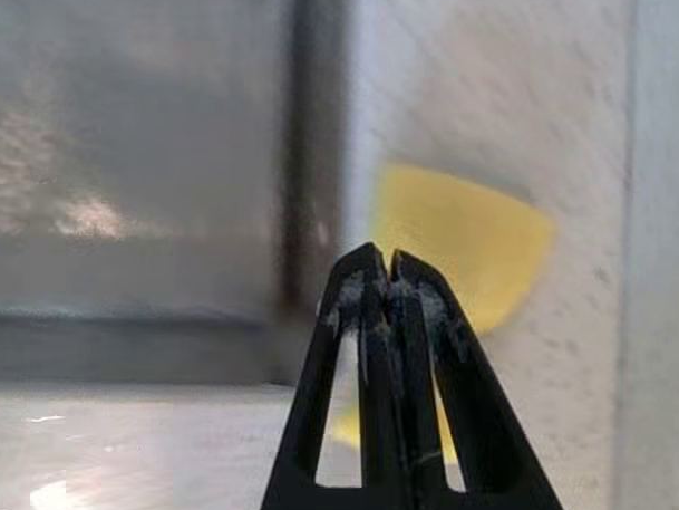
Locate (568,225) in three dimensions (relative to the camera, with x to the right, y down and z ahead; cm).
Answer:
(8.2, -1.0, 26.2)

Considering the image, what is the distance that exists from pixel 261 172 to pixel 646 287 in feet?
0.47

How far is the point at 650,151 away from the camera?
0.26 metres

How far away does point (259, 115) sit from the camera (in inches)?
10.86

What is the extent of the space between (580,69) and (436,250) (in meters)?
0.09

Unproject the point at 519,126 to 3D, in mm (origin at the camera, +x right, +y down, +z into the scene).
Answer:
(65, -45, 265)

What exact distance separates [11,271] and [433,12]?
0.596ft

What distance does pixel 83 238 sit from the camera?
267 mm

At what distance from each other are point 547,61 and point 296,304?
0.421 ft

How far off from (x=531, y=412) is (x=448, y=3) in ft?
0.50

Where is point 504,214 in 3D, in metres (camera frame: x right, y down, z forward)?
(0.059, -0.014, 0.260)

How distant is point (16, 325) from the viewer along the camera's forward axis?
0.26m

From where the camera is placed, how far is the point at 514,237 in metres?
0.26

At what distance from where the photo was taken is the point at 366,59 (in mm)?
270

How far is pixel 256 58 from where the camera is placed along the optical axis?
0.28 m

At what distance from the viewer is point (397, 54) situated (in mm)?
268

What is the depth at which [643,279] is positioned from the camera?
0.26 meters

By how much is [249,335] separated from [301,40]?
11.3 centimetres
